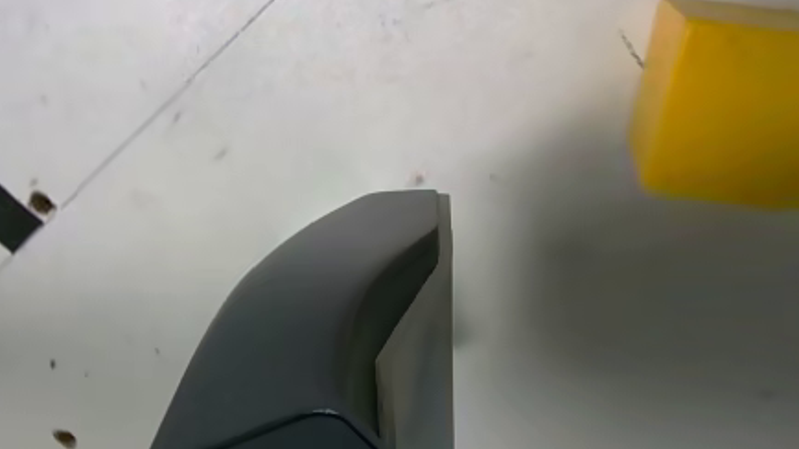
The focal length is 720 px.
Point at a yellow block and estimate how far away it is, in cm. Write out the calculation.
Location: (748, 100)
Opposite edges: (734, 201), (766, 9)
Span in the image = sqrt((766 - 734)**2 + (201 - 9)**2) = 195 px
Real span ~ 4.6 cm
Distance = focal length * real span / span in the image = 720 * 4.6 / 195 = 17.0 cm
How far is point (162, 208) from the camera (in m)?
0.234
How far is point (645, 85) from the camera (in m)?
0.188
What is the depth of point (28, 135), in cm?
22.7
